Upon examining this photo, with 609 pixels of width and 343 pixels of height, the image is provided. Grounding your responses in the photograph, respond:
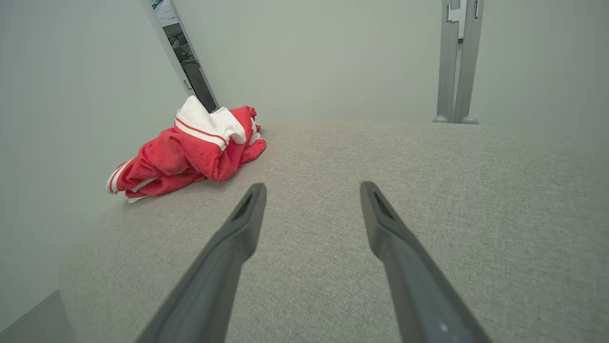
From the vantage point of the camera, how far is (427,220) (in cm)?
20.6

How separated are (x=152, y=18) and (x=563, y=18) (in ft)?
3.420

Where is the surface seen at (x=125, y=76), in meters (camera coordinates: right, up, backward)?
(-0.552, 0.287, -0.702)

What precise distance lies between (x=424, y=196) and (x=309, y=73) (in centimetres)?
64.7

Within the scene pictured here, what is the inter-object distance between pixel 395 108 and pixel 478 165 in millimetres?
475

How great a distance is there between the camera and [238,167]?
0.376 metres

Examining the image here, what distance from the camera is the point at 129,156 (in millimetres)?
745

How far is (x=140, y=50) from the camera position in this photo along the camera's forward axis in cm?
71.9

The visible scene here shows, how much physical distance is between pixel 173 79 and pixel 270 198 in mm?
751

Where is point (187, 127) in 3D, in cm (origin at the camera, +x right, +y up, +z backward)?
(-18.7, 6.8, -37.3)

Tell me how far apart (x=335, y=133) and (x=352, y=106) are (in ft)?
1.283

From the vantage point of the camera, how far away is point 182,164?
331mm

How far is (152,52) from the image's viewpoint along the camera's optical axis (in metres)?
0.745

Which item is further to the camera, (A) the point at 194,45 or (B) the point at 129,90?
(A) the point at 194,45

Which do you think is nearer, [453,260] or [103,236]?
[453,260]

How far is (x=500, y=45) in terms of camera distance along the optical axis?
48.3cm

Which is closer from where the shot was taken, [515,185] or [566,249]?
[566,249]

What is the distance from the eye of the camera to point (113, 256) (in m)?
0.299

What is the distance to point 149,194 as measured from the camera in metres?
0.376

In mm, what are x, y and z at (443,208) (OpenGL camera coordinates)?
(126, -35, -213)

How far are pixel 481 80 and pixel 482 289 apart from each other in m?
0.562

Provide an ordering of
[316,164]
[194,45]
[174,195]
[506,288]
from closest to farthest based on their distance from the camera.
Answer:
[506,288], [316,164], [174,195], [194,45]

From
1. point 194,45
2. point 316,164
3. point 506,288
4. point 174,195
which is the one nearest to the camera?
point 506,288
